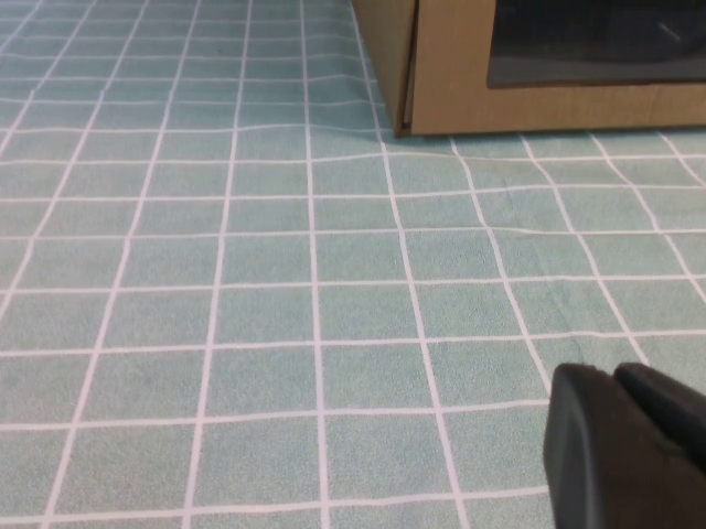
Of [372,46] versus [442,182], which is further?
[372,46]

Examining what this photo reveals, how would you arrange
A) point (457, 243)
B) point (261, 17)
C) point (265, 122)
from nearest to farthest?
point (457, 243) → point (265, 122) → point (261, 17)

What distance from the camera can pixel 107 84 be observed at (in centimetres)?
47.8

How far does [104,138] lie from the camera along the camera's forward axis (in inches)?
16.64

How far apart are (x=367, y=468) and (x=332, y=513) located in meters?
0.022

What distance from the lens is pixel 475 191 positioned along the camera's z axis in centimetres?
39.0

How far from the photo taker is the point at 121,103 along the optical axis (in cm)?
45.9

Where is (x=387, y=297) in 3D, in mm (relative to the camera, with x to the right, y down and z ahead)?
(20, 11, 320)

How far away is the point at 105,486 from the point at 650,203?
321 millimetres

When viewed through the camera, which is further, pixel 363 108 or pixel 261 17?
pixel 261 17

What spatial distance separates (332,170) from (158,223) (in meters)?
0.109

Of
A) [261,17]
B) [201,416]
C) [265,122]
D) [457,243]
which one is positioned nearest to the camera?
[201,416]

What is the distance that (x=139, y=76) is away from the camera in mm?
489

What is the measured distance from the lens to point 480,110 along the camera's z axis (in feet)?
1.376

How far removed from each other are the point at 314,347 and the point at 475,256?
0.343ft

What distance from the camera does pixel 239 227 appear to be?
0.358m

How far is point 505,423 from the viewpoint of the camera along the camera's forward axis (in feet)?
0.874

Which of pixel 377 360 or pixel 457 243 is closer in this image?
pixel 377 360

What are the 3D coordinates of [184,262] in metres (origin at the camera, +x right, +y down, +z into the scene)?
(-0.081, -0.005, 0.335)

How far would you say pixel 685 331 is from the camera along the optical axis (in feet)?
1.016

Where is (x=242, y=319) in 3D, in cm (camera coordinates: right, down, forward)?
(-4.7, 2.1, 30.6)

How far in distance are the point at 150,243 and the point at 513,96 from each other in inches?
9.32

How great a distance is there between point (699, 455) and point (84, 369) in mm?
249
